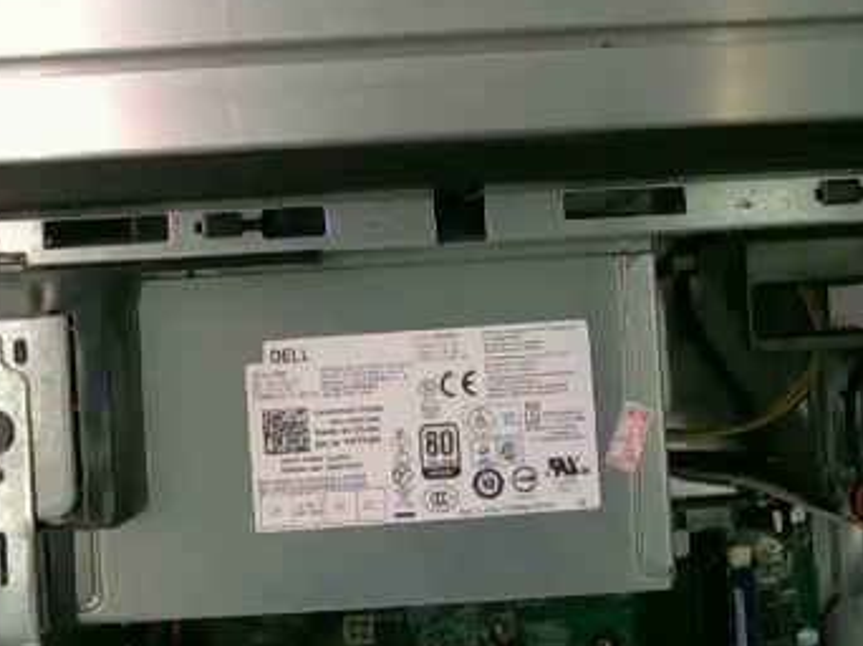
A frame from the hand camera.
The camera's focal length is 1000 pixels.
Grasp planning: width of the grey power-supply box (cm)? ~7.7 cm
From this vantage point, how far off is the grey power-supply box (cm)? ~22.3 cm
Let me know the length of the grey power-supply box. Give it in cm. ~11.5 cm
